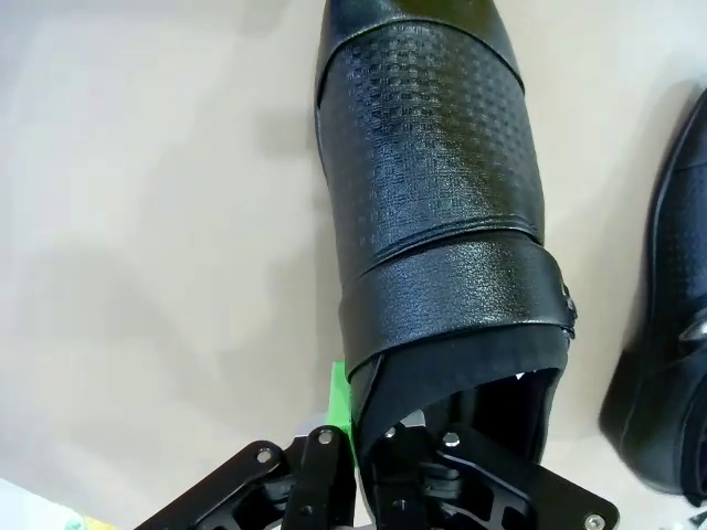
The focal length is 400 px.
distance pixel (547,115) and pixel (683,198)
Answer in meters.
Around 0.097 m, point to point.
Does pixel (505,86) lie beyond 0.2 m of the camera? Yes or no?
No
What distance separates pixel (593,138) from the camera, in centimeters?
17.6 cm.
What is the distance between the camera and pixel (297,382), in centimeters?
19.4 cm or so.
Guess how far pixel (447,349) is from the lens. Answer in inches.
Somewhere near 3.7 in.
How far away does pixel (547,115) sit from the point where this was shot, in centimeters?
Looks like 17.1 cm.
